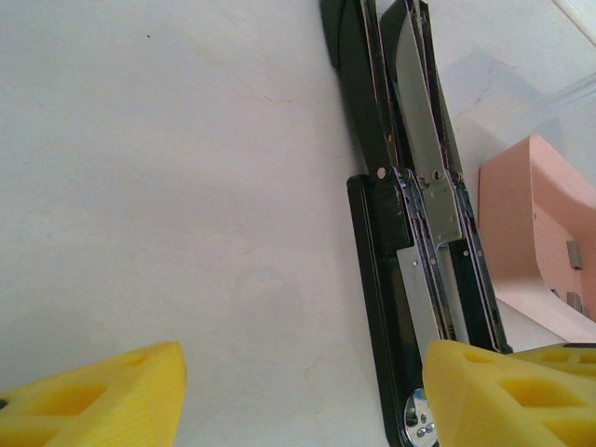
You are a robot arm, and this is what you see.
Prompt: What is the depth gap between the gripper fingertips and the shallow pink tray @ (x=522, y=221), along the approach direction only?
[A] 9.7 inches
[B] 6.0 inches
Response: [B]

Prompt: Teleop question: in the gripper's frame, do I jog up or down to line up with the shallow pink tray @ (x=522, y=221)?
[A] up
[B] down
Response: [B]

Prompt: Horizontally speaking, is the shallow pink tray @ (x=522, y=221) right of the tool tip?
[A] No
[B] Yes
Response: [B]

